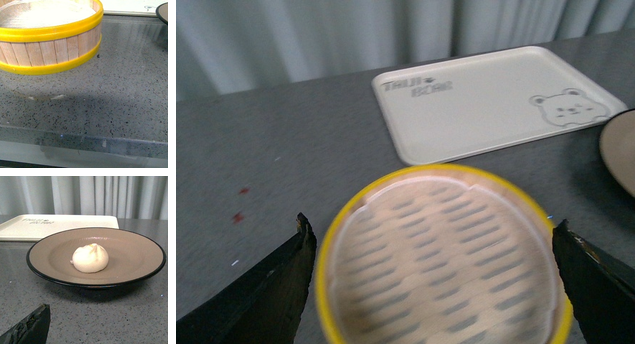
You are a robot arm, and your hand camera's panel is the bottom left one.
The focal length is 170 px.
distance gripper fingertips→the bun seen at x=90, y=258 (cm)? 15.5 cm.
